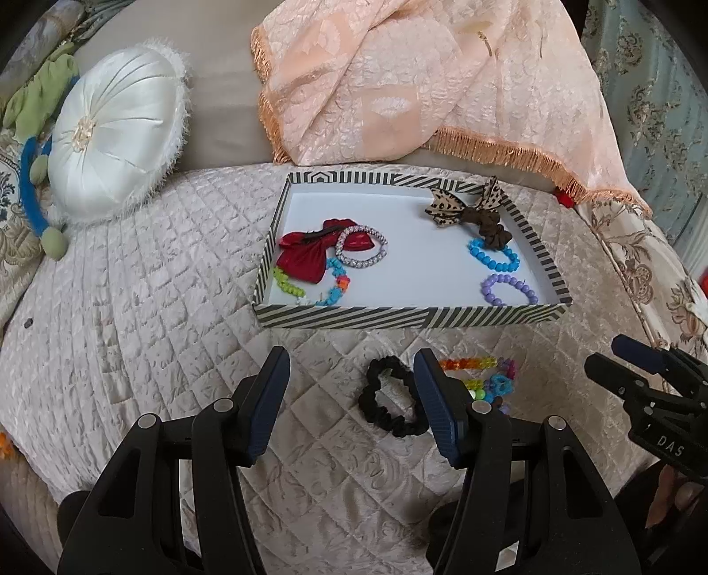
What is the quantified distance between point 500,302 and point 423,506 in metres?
0.212

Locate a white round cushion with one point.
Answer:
(117, 133)

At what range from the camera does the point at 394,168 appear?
0.461m

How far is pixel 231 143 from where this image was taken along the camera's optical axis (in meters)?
0.465

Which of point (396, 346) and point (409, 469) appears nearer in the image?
point (409, 469)

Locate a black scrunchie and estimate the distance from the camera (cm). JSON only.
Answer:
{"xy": [390, 400], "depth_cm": 20.1}

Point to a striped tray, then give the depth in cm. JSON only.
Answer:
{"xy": [411, 317], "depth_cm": 22.8}

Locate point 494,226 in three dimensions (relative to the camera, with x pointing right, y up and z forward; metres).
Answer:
(0.186, 0.082, 0.312)

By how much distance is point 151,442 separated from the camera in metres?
0.054

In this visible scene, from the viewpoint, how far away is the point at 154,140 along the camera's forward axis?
31.5 cm

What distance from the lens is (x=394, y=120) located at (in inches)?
15.37

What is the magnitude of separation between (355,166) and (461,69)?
26.9 cm

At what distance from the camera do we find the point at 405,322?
23.5cm

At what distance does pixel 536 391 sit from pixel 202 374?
304 mm

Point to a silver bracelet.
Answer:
(361,247)

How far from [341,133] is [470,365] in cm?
40.6

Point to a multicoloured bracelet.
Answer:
(336, 290)

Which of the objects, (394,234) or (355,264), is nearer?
(355,264)

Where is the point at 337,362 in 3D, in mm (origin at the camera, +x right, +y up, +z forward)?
(-11, -61, 222)

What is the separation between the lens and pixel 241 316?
0.245m

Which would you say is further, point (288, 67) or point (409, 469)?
point (288, 67)

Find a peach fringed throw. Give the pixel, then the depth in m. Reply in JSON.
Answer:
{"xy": [442, 88], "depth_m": 0.343}

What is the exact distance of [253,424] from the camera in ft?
0.236
